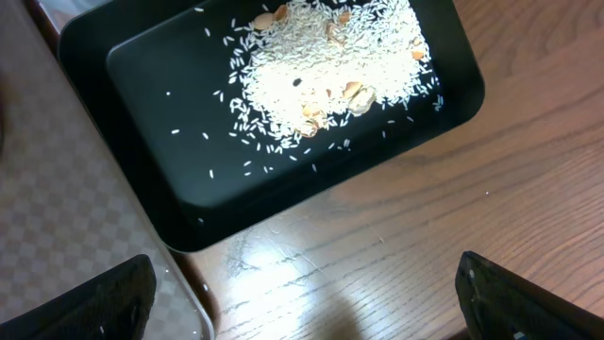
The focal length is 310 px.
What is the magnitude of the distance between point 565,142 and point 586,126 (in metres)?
0.024

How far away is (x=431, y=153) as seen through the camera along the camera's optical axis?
0.909 ft

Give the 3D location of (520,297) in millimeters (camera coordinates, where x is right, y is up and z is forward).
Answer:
(50, -29, 68)

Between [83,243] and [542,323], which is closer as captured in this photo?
[542,323]

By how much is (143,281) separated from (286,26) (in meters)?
0.224

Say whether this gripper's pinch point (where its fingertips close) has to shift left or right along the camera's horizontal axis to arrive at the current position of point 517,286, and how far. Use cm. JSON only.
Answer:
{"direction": "right", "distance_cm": 5.1}

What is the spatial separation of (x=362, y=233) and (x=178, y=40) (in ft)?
0.761

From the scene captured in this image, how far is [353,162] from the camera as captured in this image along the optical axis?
267 millimetres

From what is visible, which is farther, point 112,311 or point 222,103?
point 222,103

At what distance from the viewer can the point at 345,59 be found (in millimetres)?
256

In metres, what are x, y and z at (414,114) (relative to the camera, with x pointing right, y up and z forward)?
(0.102, 0.047, 0.269)

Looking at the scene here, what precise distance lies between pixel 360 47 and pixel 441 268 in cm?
21.8

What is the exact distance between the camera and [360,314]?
294 mm

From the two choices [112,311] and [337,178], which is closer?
[112,311]

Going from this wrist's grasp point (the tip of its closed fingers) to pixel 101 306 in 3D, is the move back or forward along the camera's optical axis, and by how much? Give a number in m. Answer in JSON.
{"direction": "back", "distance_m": 0.023}

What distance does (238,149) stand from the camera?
0.264m

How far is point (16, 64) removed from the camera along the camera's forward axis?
0.248 meters

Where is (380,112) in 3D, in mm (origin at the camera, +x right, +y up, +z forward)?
(71, 49, 267)

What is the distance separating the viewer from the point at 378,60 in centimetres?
25.9

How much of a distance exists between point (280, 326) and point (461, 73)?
0.907 ft

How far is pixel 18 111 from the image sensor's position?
253 millimetres

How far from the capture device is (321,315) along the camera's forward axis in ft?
0.959

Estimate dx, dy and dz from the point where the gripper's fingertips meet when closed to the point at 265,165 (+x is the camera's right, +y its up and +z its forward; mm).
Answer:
(-29, 37, 173)

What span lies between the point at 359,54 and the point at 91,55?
213 millimetres

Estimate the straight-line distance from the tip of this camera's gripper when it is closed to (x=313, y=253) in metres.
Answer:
0.195

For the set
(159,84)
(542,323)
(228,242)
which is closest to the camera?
(542,323)

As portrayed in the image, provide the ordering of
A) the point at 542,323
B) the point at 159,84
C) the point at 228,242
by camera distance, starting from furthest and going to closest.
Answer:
the point at 228,242 → the point at 159,84 → the point at 542,323
